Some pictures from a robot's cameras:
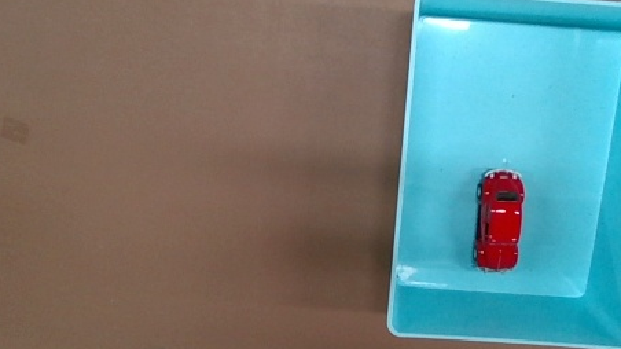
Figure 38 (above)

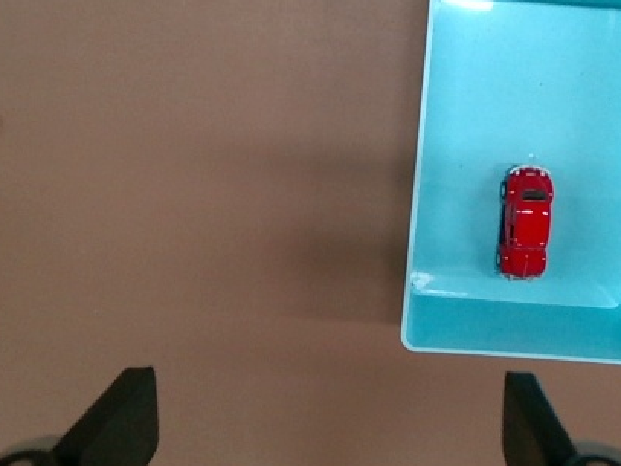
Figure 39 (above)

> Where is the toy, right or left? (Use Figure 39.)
right
